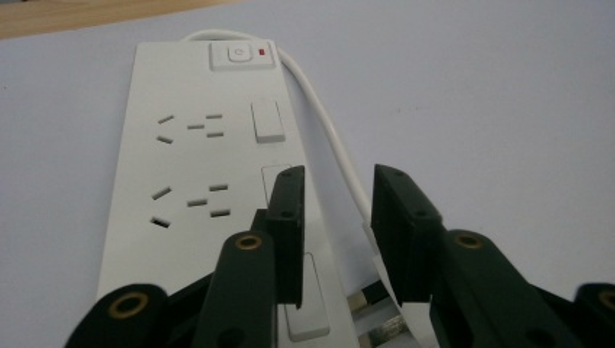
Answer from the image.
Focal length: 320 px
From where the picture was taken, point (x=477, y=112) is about 226mm away.
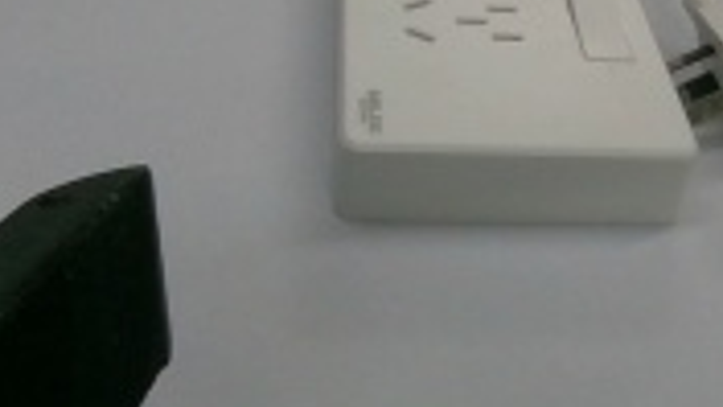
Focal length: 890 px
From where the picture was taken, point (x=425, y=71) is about 219mm away.
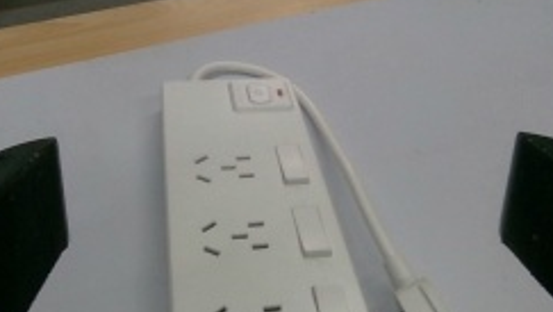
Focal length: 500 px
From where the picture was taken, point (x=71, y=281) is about 240mm away.
